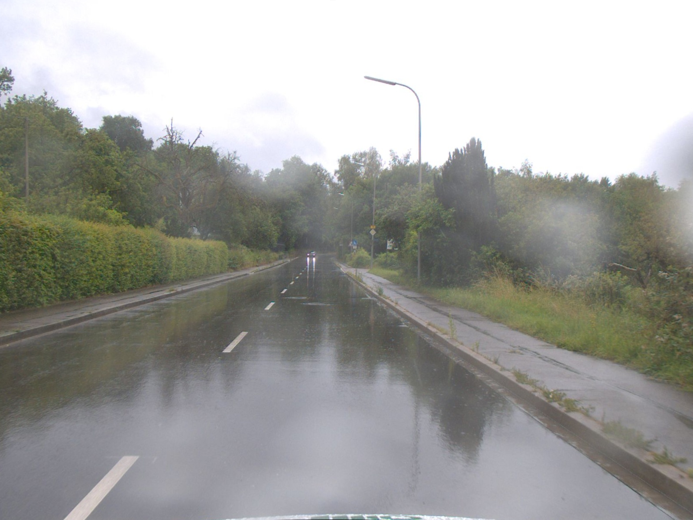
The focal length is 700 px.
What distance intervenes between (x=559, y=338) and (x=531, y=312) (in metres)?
3.35

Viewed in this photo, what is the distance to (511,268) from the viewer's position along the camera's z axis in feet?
82.7

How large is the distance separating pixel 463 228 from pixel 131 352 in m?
13.0

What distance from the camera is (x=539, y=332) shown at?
44.9 feet

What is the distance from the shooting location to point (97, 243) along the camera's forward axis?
71.6ft

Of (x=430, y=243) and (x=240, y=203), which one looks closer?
(x=430, y=243)

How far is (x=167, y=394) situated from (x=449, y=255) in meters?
20.7

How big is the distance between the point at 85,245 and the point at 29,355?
492 cm

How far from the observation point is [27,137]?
53754mm

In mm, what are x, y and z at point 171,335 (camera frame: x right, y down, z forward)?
(-8193, 3363, 32523)

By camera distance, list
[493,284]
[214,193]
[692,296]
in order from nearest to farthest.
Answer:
[692,296] → [493,284] → [214,193]

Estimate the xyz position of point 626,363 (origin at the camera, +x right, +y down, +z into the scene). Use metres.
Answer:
(3.81, 1.34, 9.60)

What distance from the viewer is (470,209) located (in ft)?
84.2

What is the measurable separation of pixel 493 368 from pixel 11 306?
1165cm

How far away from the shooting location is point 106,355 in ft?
74.6

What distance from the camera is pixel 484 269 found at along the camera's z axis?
2571 centimetres

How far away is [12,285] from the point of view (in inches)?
613

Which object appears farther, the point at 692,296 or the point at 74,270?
the point at 74,270

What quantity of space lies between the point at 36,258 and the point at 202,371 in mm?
9907

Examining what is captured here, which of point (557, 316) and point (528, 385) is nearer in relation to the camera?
point (528, 385)

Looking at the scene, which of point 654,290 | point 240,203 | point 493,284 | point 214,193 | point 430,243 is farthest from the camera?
point 240,203

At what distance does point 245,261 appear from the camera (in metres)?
64.0

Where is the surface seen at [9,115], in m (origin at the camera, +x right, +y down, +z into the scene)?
(-30.94, -12.58, 63.37)
